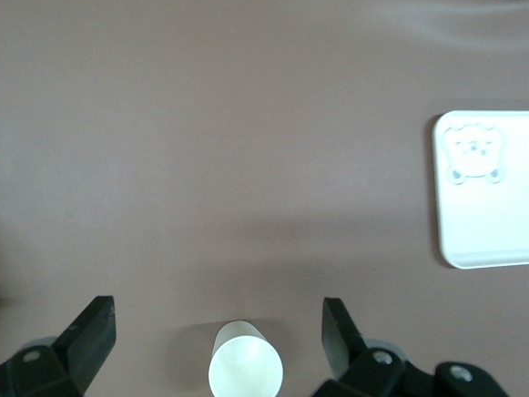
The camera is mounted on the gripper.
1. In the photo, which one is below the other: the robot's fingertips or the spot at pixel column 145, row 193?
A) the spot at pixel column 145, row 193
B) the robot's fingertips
B)
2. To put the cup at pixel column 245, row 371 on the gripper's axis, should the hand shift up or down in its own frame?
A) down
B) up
A)
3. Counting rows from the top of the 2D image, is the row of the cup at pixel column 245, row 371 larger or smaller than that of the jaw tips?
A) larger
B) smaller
A)
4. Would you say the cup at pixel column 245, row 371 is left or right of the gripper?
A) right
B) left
A)
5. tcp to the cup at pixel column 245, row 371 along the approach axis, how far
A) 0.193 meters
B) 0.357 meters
A)
